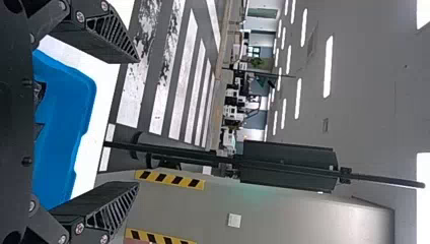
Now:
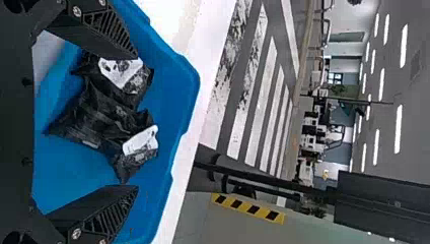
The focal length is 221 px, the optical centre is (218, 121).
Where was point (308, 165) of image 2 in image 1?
[231, 132]
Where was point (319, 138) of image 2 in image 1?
[240, 108]
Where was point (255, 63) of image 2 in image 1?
[174, 38]
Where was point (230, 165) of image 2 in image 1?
[153, 141]
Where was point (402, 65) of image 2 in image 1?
[302, 43]
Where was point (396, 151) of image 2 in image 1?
[296, 117]
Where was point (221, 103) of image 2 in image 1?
[140, 80]
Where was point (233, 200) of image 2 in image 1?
[158, 174]
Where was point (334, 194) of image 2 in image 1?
[240, 160]
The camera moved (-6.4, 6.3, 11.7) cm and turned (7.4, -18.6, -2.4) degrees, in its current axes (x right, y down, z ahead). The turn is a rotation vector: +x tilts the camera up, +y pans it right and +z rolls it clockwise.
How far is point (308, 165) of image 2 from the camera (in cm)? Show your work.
Same point in image 1: (231, 132)
Lens distortion: small
Corrected for the turn = (231, 132) rotated by (-7.4, 18.6, 2.4) degrees = (307, 165)
Disparity in x = 307 - 308 = -1 px, too small to triangulate
Depth ≈ 900.9 cm
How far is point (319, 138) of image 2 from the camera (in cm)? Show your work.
Same point in image 1: (240, 108)
Lens distortion: small
Corrected for the turn = (240, 108) rotated by (-7.4, 18.6, 2.4) degrees = (318, 140)
Disparity in y = 140 - 138 = 2 px, too small to triangulate
Depth ≈ 954.7 cm
